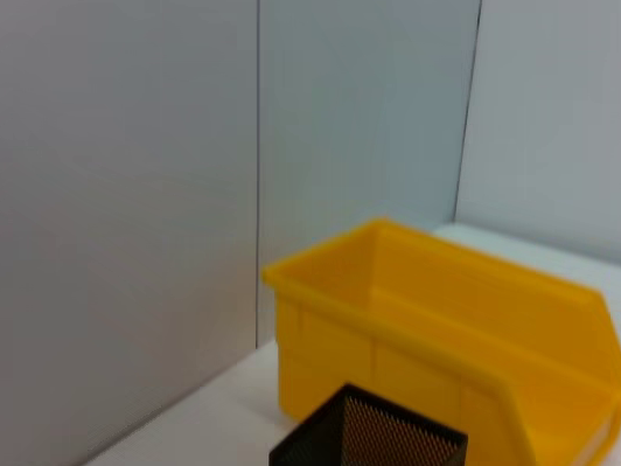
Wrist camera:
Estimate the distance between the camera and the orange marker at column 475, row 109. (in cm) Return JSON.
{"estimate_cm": null}
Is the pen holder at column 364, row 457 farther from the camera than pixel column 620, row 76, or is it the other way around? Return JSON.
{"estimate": "pixel column 620, row 76"}
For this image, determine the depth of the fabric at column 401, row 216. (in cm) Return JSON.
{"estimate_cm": null}
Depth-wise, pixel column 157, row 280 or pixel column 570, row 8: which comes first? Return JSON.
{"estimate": "pixel column 157, row 280"}
